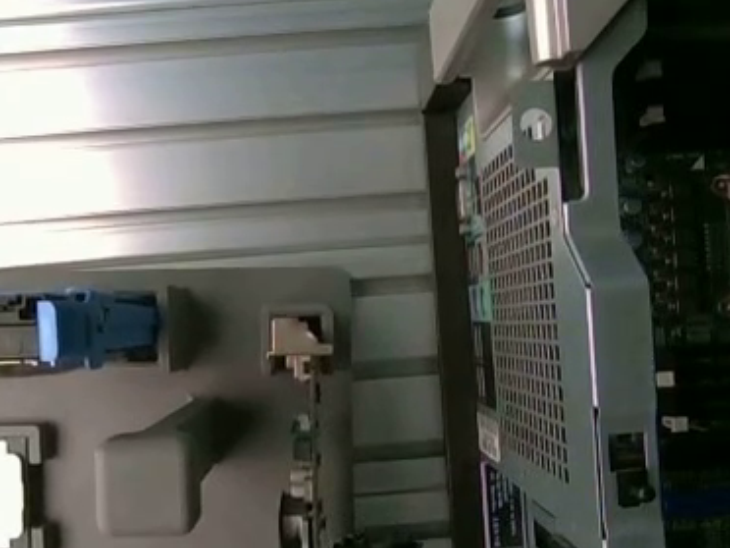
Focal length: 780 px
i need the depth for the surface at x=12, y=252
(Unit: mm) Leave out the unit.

366

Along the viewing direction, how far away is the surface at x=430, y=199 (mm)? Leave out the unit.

360

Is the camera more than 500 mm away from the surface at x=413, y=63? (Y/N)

N

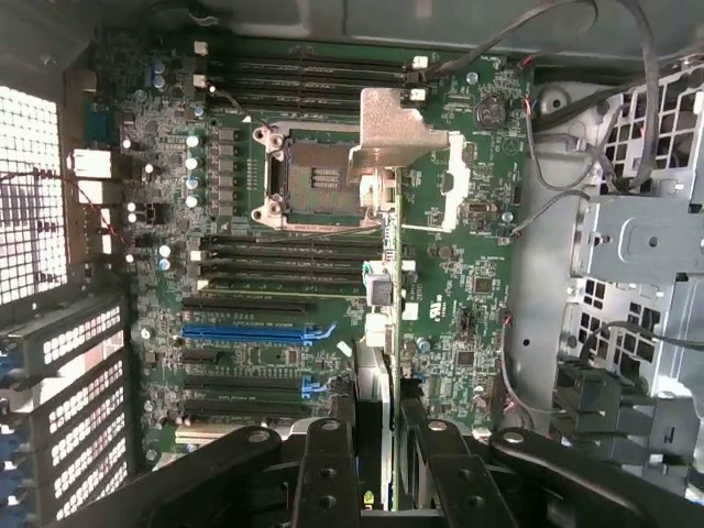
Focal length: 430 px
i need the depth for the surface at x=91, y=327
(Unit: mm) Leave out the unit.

274

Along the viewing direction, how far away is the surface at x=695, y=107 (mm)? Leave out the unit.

239

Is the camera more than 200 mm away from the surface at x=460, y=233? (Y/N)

Y

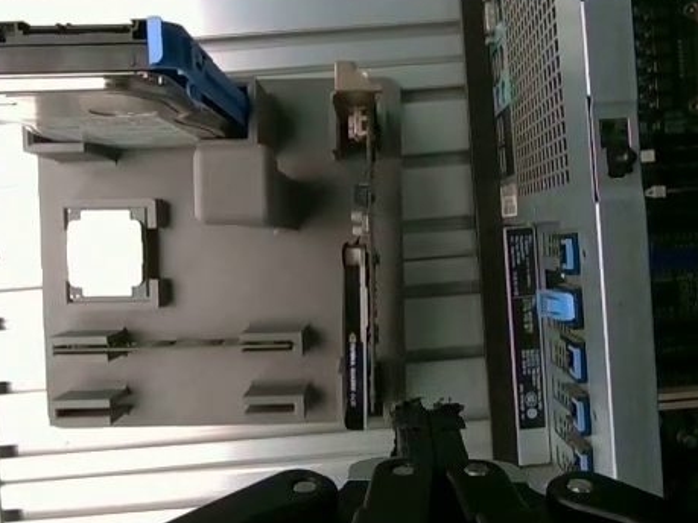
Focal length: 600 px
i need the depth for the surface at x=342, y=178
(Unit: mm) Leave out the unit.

360

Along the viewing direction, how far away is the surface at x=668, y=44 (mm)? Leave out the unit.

327

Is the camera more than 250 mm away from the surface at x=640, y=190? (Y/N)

N

